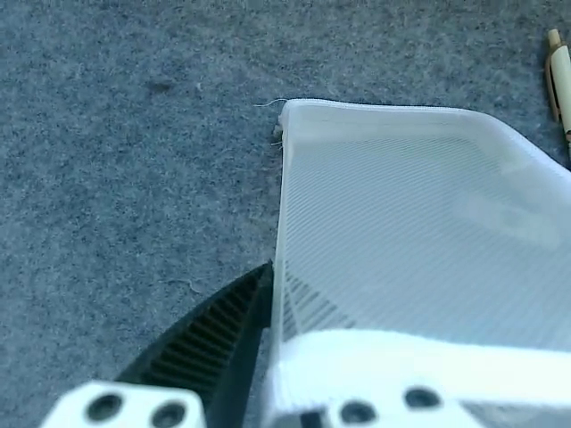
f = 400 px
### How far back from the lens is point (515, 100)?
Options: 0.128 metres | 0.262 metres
0.262 metres

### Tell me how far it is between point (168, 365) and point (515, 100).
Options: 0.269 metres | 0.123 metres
0.269 metres

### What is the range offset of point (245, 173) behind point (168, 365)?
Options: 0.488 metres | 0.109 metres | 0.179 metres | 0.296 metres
0.179 metres

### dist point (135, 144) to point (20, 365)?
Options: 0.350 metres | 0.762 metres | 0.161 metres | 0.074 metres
0.161 metres

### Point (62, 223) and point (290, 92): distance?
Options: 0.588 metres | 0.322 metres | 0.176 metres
0.176 metres

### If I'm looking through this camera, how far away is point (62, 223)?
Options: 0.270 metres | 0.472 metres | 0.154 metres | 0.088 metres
0.270 metres

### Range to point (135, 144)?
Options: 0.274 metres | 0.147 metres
0.274 metres

